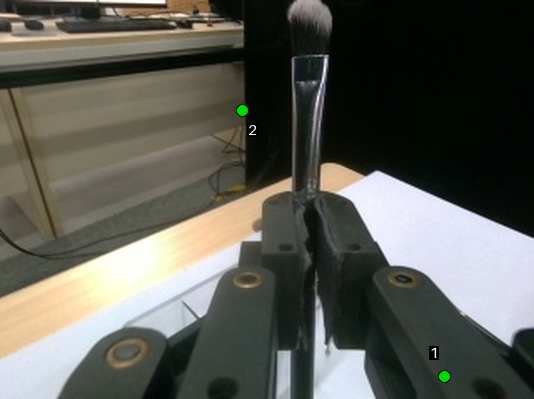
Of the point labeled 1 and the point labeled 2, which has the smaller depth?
the point labeled 1
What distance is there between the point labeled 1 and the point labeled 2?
76.7 inches
